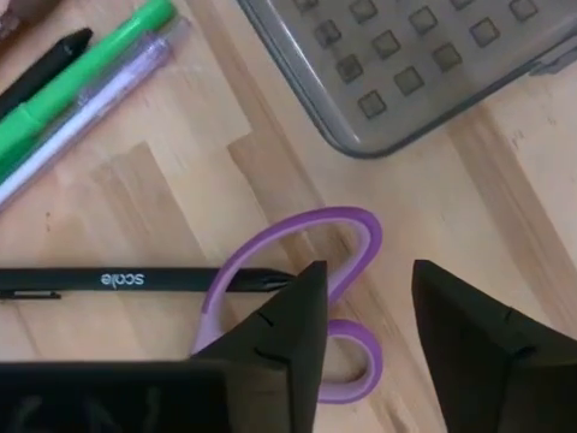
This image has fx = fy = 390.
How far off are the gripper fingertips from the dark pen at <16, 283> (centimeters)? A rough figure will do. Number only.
16
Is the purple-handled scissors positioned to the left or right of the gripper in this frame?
left
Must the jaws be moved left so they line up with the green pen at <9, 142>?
yep
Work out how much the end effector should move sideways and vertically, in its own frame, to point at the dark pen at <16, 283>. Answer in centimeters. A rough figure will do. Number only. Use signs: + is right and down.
(-15, 3)
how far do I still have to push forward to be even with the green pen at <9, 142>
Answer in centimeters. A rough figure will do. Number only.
7
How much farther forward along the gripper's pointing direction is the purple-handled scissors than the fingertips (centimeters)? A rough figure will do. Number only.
3
